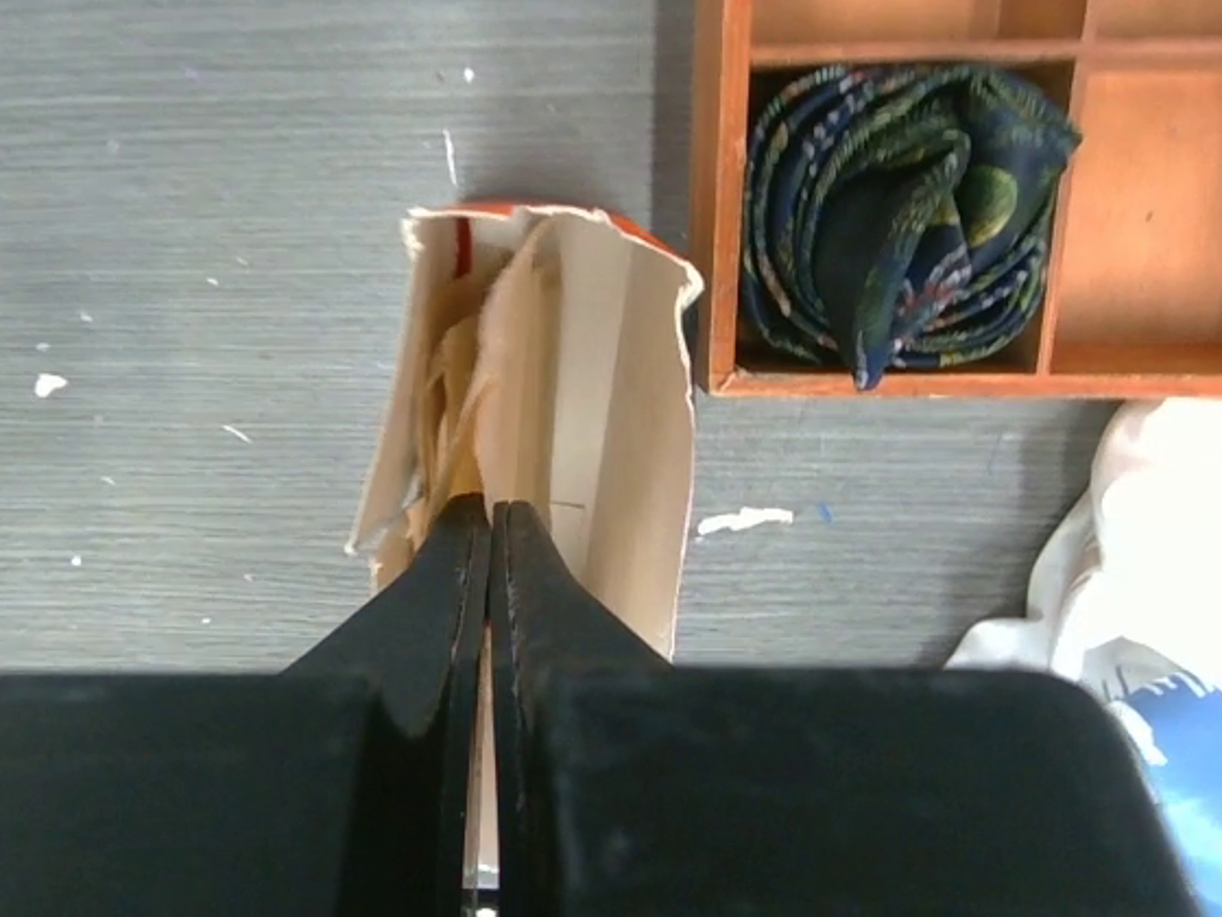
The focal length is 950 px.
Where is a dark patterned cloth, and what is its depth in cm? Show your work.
Location: (906, 153)
Edges: (745, 228), (1048, 228)
Apparent span = 1048 - 745 = 303 px
True span ~ 7.1 cm
Distance from the camera = focal length * true span / apparent span = 950 * 7.1 / 303 = 22.3 cm
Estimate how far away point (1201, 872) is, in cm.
25.6
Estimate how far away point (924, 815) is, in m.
0.03
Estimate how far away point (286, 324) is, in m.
0.31
